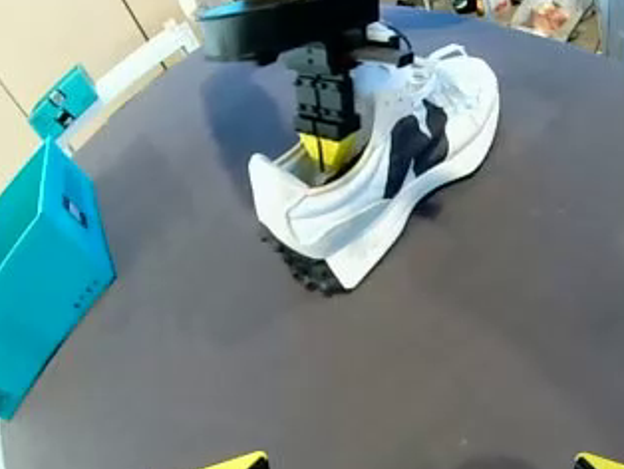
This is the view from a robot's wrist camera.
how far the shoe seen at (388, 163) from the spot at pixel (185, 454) Approx. 11.3 inches
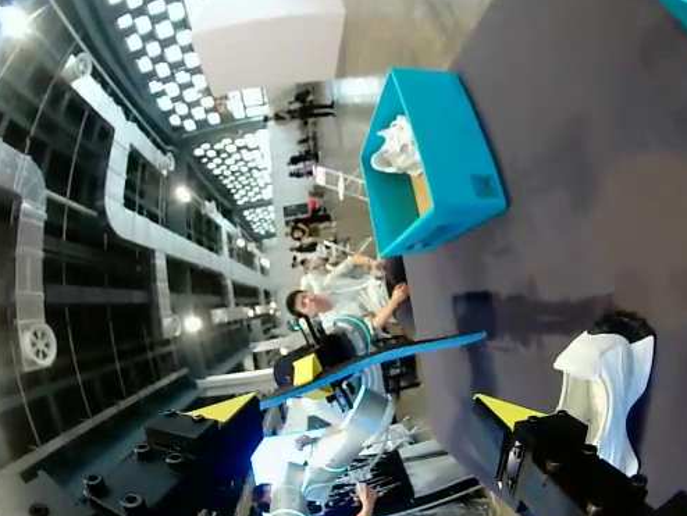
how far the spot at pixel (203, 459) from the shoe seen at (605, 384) Approx. 11.9 inches
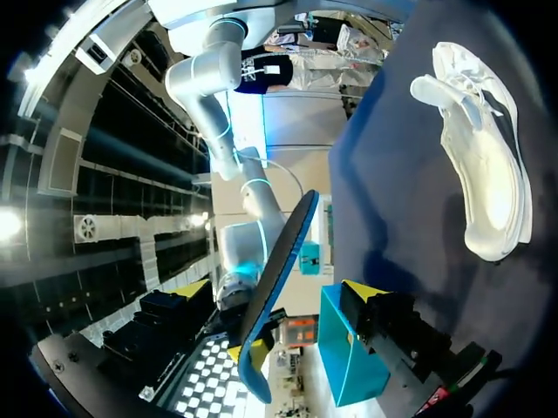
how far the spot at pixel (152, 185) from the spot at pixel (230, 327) Approx. 211.9 inches
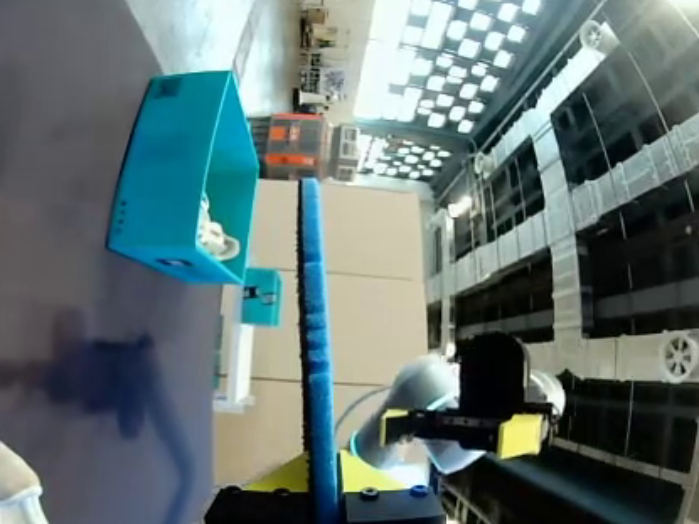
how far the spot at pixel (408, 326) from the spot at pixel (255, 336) Approx. 42.3 inches
